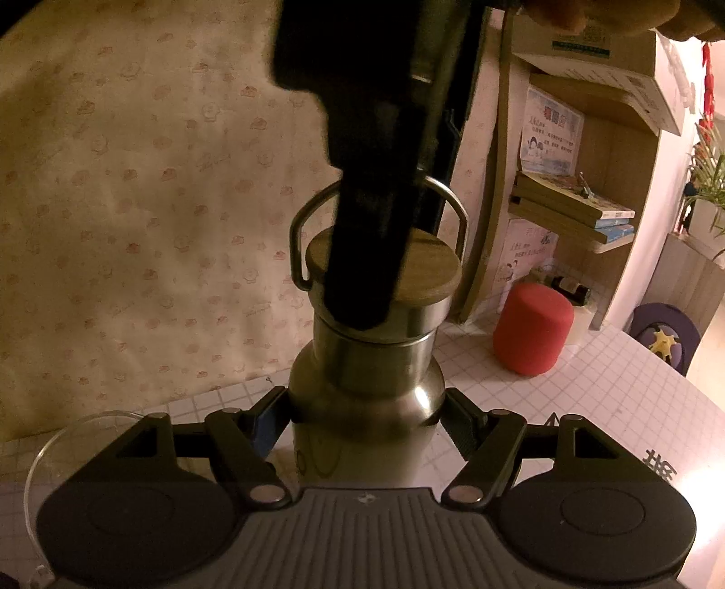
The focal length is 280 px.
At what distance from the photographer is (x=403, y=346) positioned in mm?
82

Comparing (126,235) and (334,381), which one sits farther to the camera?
(126,235)

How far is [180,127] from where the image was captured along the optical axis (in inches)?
4.52

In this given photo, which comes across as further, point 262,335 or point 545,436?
point 262,335

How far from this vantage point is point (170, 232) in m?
0.142

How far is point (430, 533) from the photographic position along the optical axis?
3.8 centimetres

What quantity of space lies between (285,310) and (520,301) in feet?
0.844

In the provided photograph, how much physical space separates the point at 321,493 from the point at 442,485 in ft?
0.579

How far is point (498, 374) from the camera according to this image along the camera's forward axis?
11.51 inches

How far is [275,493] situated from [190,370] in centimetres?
18.4

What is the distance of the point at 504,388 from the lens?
27.2 centimetres

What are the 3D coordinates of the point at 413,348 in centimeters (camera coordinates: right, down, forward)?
(1.6, 1.4, 8.4)

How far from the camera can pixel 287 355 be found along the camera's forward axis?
0.234 m

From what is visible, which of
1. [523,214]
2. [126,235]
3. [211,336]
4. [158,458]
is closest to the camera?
[158,458]

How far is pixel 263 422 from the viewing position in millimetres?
90

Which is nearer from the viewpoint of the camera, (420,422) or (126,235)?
(420,422)

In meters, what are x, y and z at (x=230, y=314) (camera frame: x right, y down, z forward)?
(-0.096, 0.010, 0.188)

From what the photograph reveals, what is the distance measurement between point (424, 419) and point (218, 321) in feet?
0.522

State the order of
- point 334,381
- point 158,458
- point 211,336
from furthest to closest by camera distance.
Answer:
point 211,336 > point 334,381 > point 158,458

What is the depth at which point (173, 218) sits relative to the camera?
0.459 feet

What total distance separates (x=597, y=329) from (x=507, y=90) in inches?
17.64

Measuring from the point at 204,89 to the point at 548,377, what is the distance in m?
0.437

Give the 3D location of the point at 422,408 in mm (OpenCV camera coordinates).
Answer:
(22, 39, 96)
